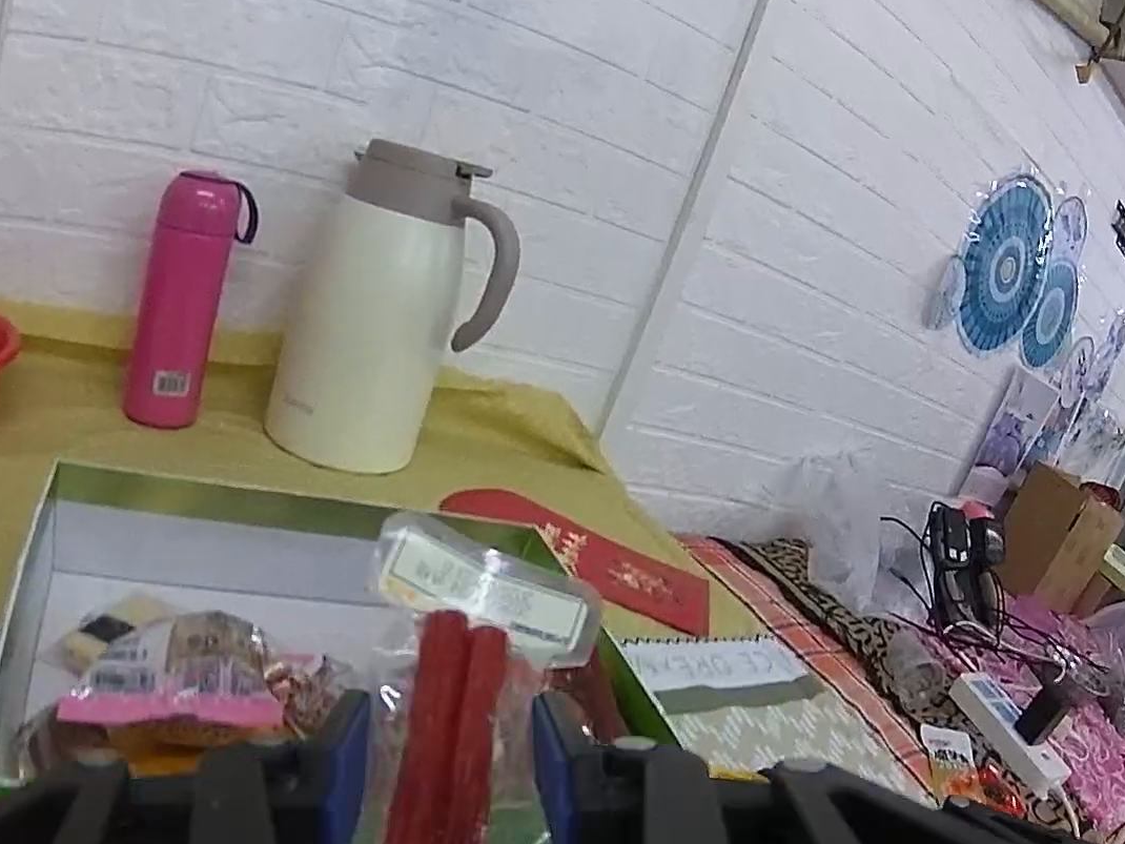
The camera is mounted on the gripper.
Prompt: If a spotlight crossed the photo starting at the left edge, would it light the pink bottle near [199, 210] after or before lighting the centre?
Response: Before

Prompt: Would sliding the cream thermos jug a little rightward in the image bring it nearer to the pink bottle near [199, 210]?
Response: No

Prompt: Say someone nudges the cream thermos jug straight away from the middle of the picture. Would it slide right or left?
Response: Left

